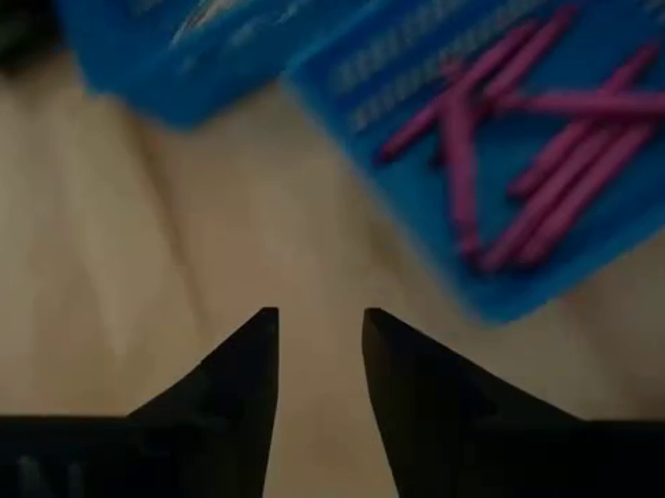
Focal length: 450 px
Is the strip of image to the left of the magenta-pink crayon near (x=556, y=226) wider than the strip to its right?
Yes

Reading the photo right to left like a line of Arabic text, do you come to the magenta-pink crayon before or after the photo's centre?
Before

